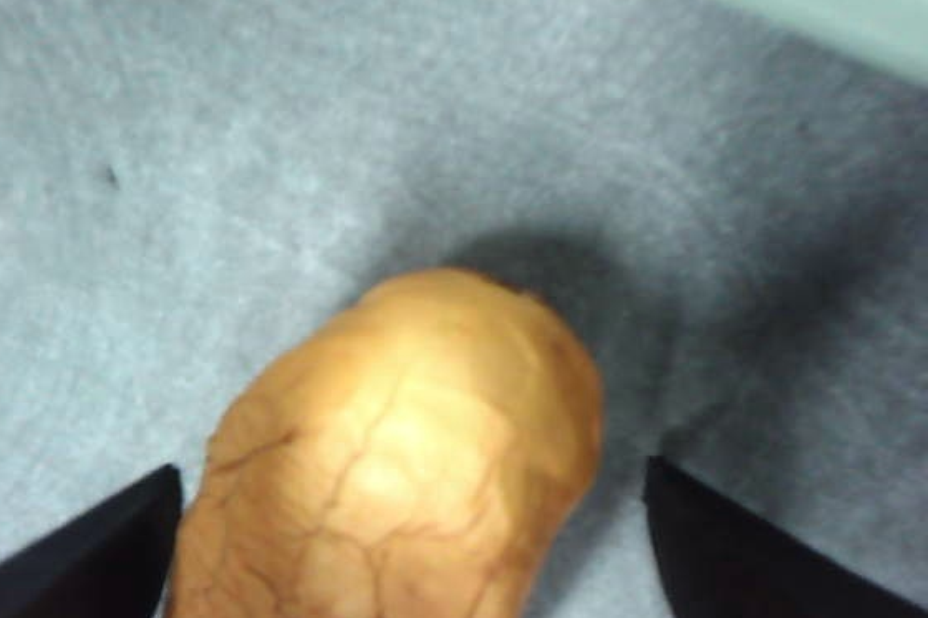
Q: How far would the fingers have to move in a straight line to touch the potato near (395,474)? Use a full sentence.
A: The potato near (395,474) is located 3.8 centimeters from the end effector's fingertips.
